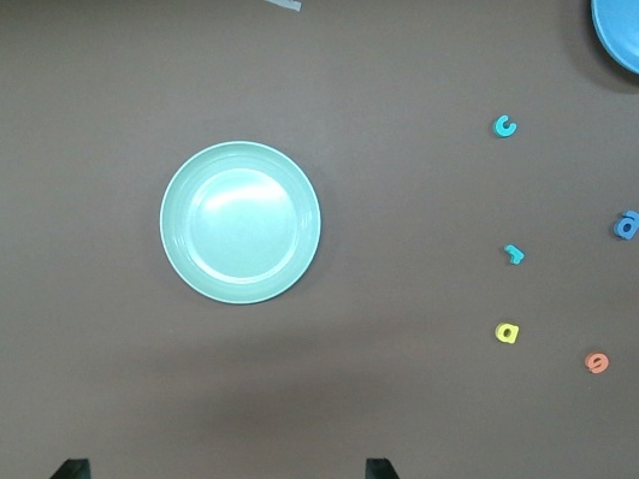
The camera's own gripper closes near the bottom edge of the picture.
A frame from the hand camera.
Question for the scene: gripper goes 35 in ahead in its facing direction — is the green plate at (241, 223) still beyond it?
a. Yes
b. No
b
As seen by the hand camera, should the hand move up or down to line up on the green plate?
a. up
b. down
a
